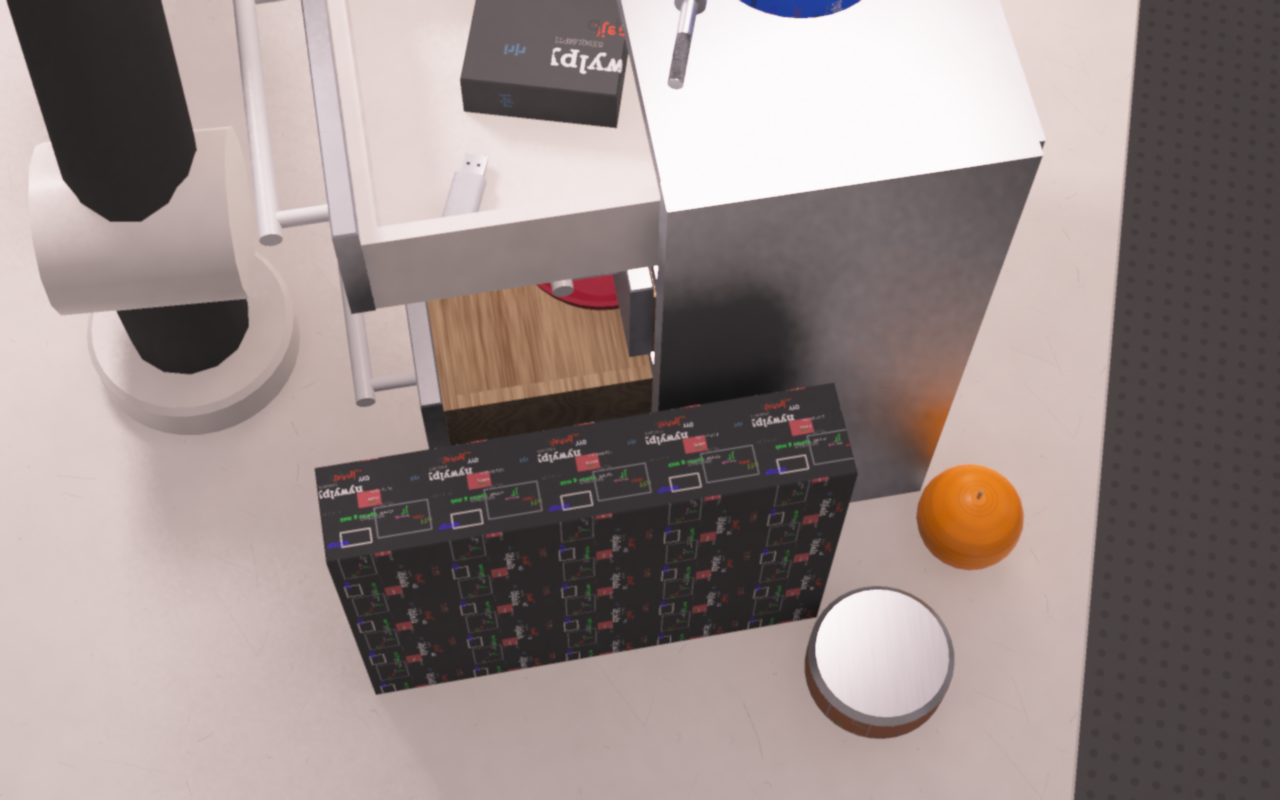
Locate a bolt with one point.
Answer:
(683,40)

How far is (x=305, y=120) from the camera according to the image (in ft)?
4.245

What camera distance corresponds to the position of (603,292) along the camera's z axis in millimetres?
1108

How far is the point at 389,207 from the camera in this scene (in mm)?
926

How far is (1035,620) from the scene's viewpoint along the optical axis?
3.744 ft

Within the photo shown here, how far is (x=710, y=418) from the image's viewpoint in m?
0.959

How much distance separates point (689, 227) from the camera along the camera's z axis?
84.0cm

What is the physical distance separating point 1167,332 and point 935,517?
3.692 ft

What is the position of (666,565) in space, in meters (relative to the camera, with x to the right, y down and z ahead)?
(0.014, 0.089, 1.013)

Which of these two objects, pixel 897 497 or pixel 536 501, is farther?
pixel 897 497

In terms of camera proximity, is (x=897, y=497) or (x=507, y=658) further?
(x=897, y=497)

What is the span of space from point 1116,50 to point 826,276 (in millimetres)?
524

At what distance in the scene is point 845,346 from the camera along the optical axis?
0.976 metres

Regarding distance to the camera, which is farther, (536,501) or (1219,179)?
(1219,179)

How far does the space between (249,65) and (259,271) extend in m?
0.302

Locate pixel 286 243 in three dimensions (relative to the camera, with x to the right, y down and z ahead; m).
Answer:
(-0.234, -0.104, 1.251)

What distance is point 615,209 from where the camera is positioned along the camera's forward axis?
2.834 ft

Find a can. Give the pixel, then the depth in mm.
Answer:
[879, 662], 1092 mm

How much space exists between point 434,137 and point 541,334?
18.7 cm
